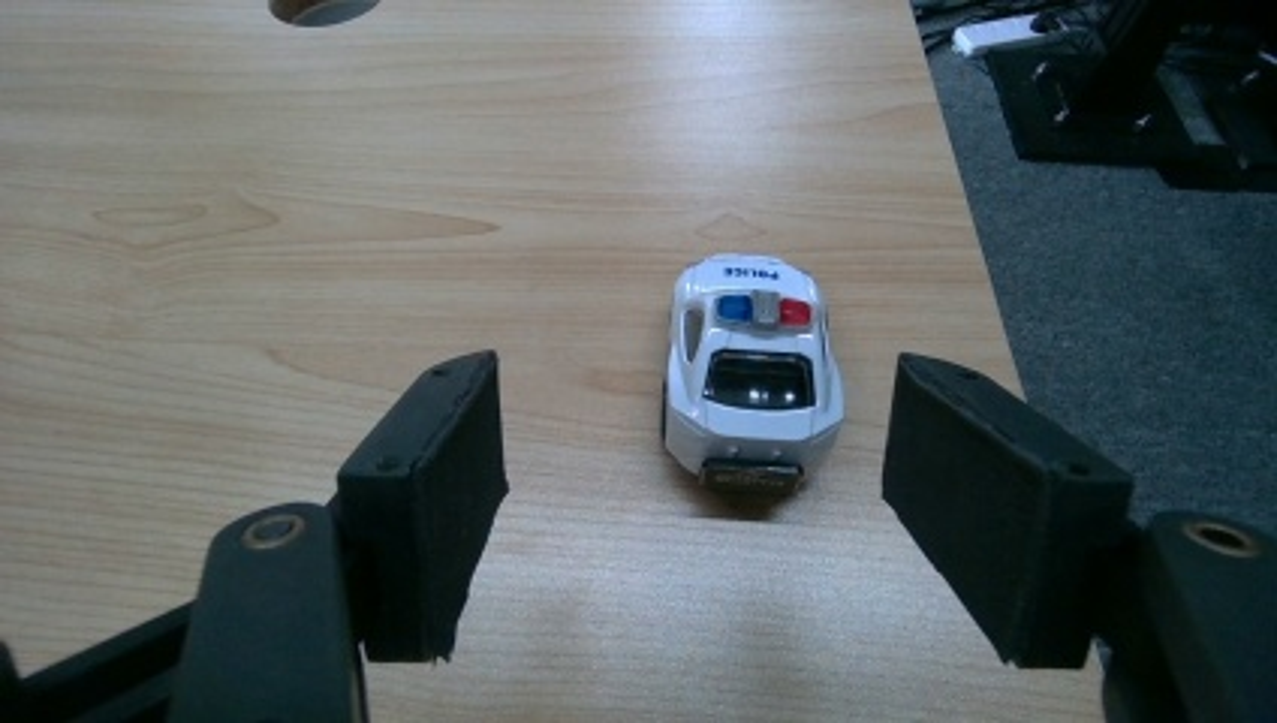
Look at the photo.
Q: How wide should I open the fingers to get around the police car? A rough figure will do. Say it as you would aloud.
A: forty millimetres
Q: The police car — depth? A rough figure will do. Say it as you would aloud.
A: one hundred forty-five millimetres
